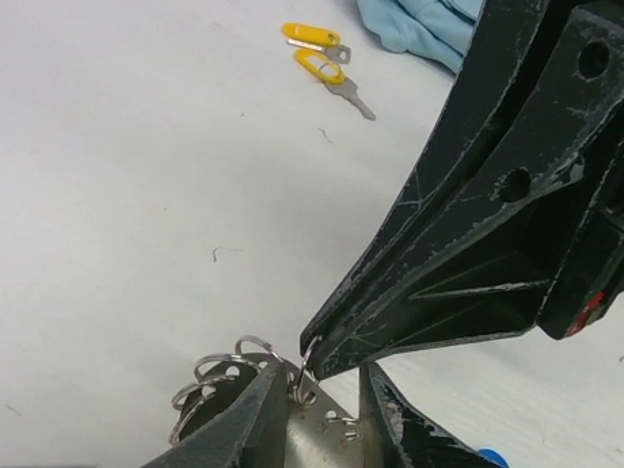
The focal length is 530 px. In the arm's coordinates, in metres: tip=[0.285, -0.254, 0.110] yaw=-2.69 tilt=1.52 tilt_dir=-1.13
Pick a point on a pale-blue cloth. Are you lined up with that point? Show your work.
Pale-blue cloth: pixel (419, 16)
Spot straight below the gripper: (302, 421)
Gap right in the image ≈ 0.095 m
Gap up in the image ≈ 0.389 m
Image right, in the arm's axes = (cos(yaw), sin(yaw)) = (cos(-2.69), sin(-2.69)) = (-0.900, -0.436)
Image up, in the arm's axes = (-sin(yaw), cos(yaw)) = (0.436, -0.900)
Move = gap right · image right + gap up · image up = 0.095 · (-0.900, -0.436) + 0.389 · (0.436, -0.900) = (0.084, -0.392) m
Target = tip + move = (0.285, -0.254) + (0.084, -0.392) = (0.369, -0.646) m
Distance to move = √(0.084² + (-0.392)²) = 0.401 m
Lined up (within 0.02 m)? 0.401 ≥ 0.02, so no
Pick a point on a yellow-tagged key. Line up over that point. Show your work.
Yellow-tagged key: pixel (311, 60)
Spot straight below the gripper: (302, 421)
Gap right in the image ≈ 0.007 m
Gap up in the image ≈ 0.332 m
Image right, in the arm's axes = (cos(yaw), sin(yaw)) = (cos(-2.69), sin(-2.69)) = (-0.900, -0.436)
Image up, in the arm's axes = (-sin(yaw), cos(yaw)) = (0.436, -0.900)
Move = gap right · image right + gap up · image up = 0.007 · (-0.900, -0.436) + 0.332 · (0.436, -0.900) = (0.138, -0.302) m
Target = tip + move = (0.285, -0.254) + (0.138, -0.302) = (0.423, -0.556) m
Distance to move = √(0.138² + (-0.302)²) = 0.332 m
Lined up to begin with (within 0.02 m)? 0.332 ≥ 0.02, so no
